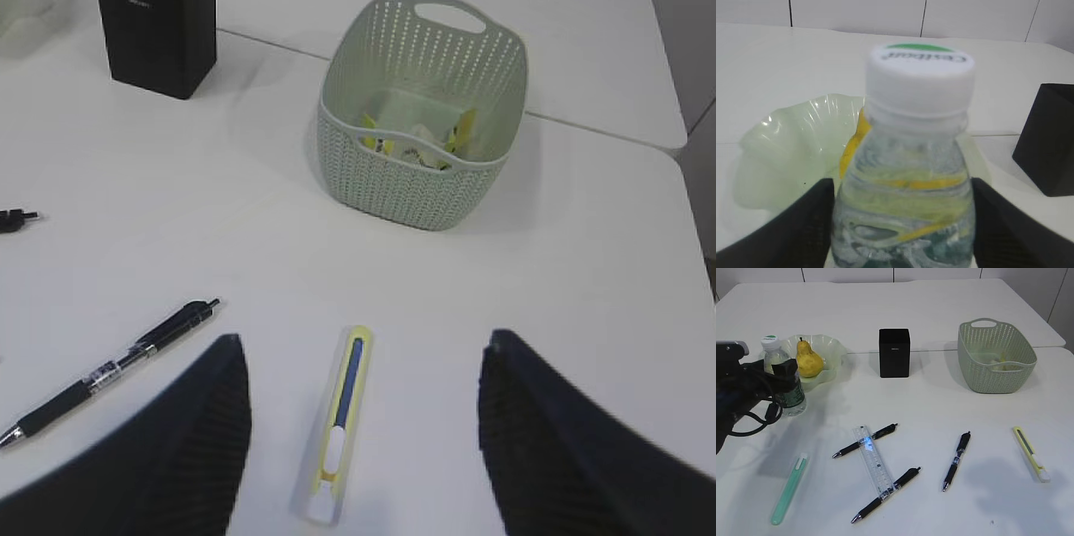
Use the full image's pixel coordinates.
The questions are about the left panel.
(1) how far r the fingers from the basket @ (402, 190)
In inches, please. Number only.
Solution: 12.8
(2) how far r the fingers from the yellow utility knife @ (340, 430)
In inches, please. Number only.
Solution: 9.8
